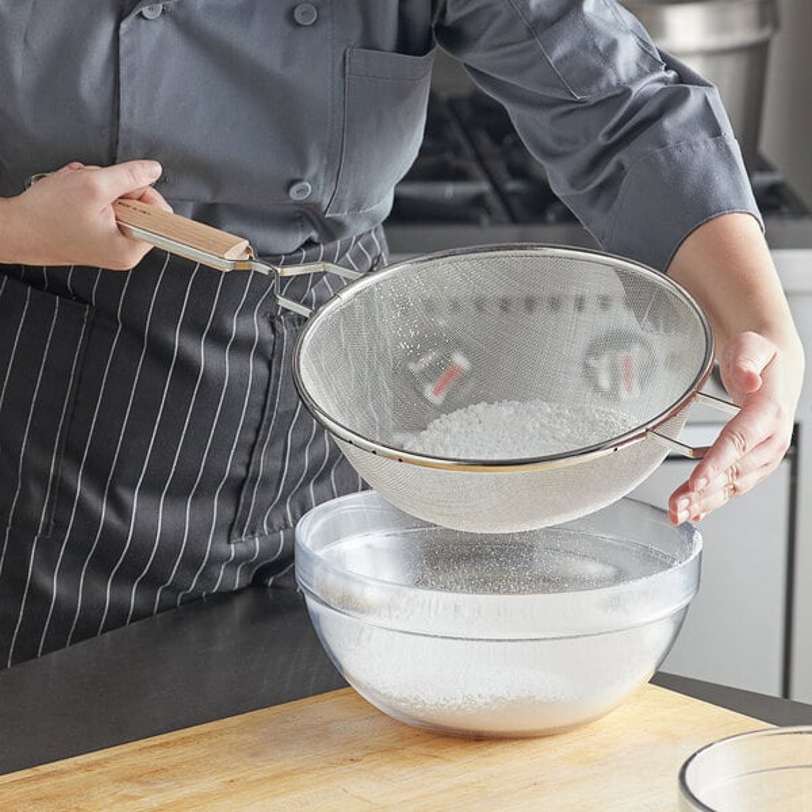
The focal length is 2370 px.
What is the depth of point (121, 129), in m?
1.676
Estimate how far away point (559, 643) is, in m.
1.424
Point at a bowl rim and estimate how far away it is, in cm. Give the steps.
Pixel: (493, 600)
Edge pixels: (298, 567), (696, 592)
Apparent span = √((696 - 298)² + (592 - 567)²) = 399 px
True span ≈ 24.2 cm
Depth = focal length × true span / apparent span = 2370 × 24.2 / 399 = 143.7 cm
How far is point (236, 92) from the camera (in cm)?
169.7
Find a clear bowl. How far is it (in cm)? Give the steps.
Pixel: (494, 613)
Edge pixels: (307, 608), (684, 616)
Apparent span = √((684 - 307)² + (616 - 608)²) = 377 px
True span ≈ 22.9 cm
Depth = focal length × true span / apparent span = 2370 × 22.9 / 377 = 144.0 cm
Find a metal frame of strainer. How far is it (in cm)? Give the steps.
Pixel: (244, 259)
Edge pixels: (125, 232), (736, 410)
Apparent span = √((736 - 125)² + (410 - 232)²) = 636 px
True span ≈ 40.5 cm
Depth = focal length × true span / apparent span = 2370 × 40.5 / 636 = 150.9 cm
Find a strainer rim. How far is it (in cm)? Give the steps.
Pixel: (512, 462)
Edge pixels: (292, 376), (711, 348)
Apparent span = √((711 - 292)² + (376 - 348)²) = 420 px
True span ≈ 24.9 cm
Depth = focal length × true span / apparent span = 2370 × 24.9 / 420 = 140.5 cm
